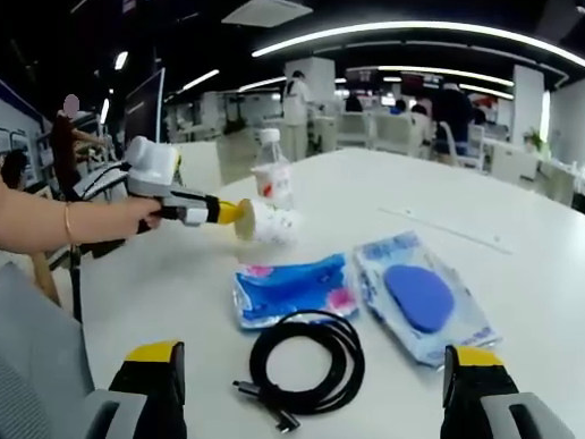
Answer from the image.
how long the paper cup @ (x=264, y=222) in real life

approximately 9 cm

Any idea how wide the paper cup @ (x=264, y=222) is?

approximately 5 cm

Which of the paper cup @ (x=264, y=222) and the blue packet @ (x=269, y=293) is at the front, depth-wise?

the blue packet

How far are the blue packet @ (x=269, y=293) and the paper cup @ (x=264, y=222) from each other?

approximately 11 cm

Looking at this photo, what's the depth of the thin white strip @ (x=299, y=39)?

approximately 352 cm

